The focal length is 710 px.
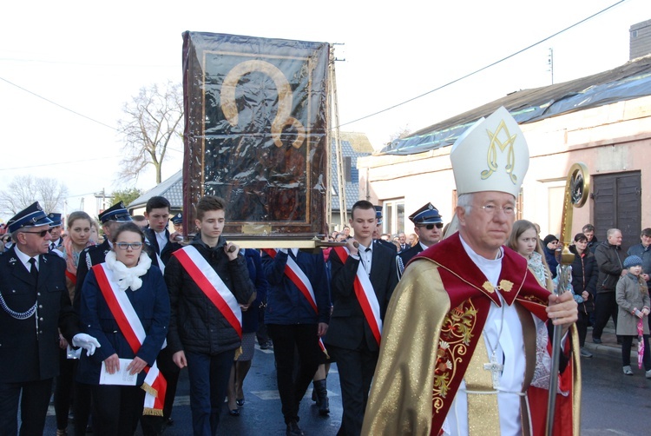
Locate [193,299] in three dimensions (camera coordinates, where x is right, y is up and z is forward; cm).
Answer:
(-100, -61, 536)

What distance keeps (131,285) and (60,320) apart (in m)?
0.58

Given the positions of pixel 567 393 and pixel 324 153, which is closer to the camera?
pixel 567 393

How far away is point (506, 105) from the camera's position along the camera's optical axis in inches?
798

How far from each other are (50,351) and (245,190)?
201 centimetres

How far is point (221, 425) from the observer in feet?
22.2

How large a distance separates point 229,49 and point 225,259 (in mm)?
1768

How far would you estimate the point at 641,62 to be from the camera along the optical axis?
17.1 m

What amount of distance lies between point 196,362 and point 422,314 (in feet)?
8.98

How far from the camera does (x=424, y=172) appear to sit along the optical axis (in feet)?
65.0

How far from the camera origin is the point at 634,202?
13.3 meters

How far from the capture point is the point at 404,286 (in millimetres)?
3127

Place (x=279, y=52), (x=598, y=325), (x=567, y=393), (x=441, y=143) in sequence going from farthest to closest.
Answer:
(x=441, y=143) → (x=598, y=325) → (x=279, y=52) → (x=567, y=393)

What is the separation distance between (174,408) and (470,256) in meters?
5.02

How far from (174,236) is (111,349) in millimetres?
2241

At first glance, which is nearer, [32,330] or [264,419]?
[32,330]

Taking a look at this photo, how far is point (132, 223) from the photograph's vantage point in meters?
5.31

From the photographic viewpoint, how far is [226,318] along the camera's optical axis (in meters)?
5.40

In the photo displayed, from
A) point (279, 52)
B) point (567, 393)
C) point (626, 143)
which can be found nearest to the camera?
point (567, 393)

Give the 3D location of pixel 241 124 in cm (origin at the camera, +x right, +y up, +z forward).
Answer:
(-70, 78, 595)

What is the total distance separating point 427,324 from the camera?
9.84 feet

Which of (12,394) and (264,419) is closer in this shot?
(12,394)

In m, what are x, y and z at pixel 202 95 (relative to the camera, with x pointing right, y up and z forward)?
(-1.01, 1.00, 5.84)
